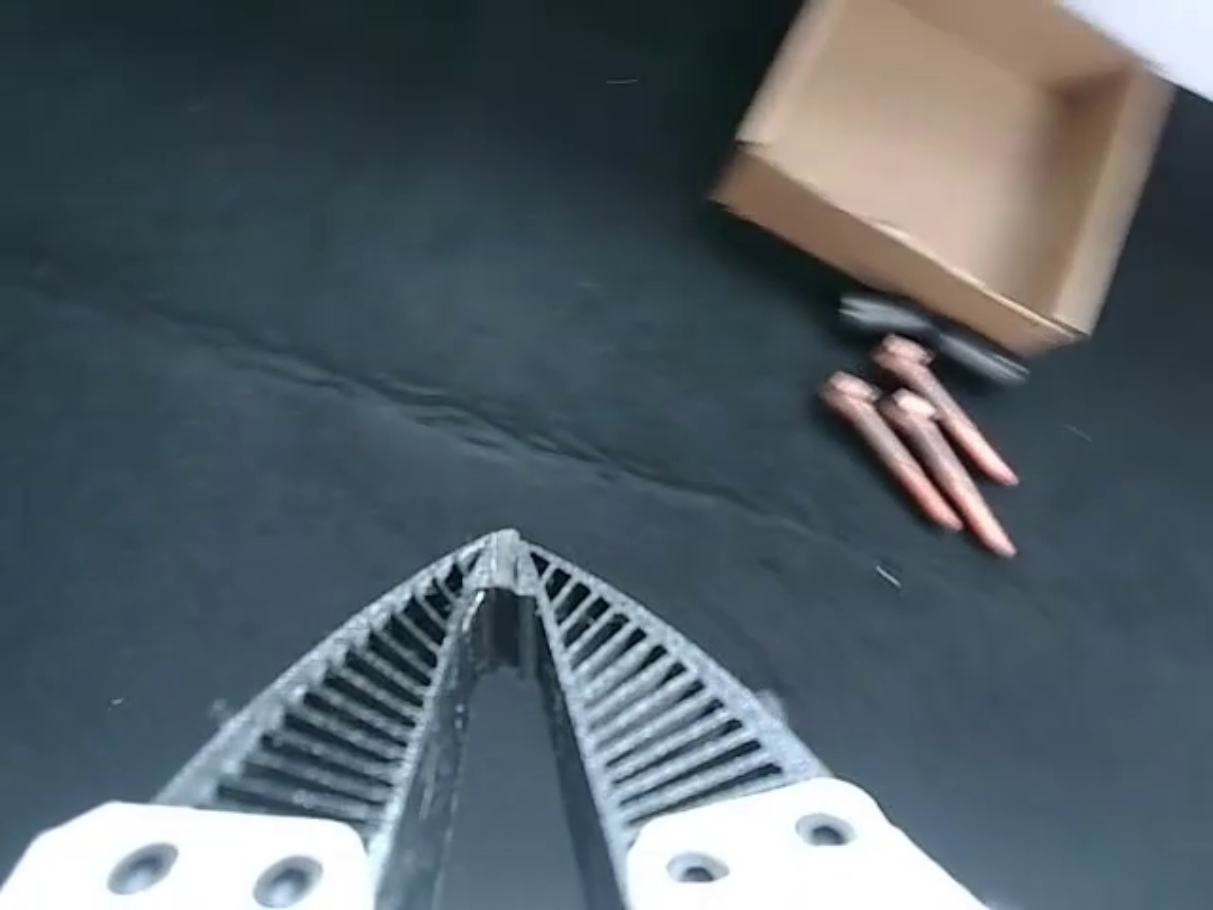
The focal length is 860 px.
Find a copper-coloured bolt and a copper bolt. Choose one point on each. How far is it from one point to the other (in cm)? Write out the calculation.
Copper-coloured bolt: at (906, 408), depth ≈ 35.0 cm
Copper bolt: at (848, 397), depth ≈ 35.1 cm
Difference across the image ≈ 2.4 cm
Depth difference = 35.1 - 35.0 = 0.1 cm
Distance = √(difference across the image² + depth difference²) = √(2.4² + 0.1²) = 2.4 cm
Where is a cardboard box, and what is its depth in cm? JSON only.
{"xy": [954, 150], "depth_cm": 37.9}
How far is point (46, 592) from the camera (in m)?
0.27
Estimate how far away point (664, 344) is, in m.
0.35
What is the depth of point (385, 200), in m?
0.34
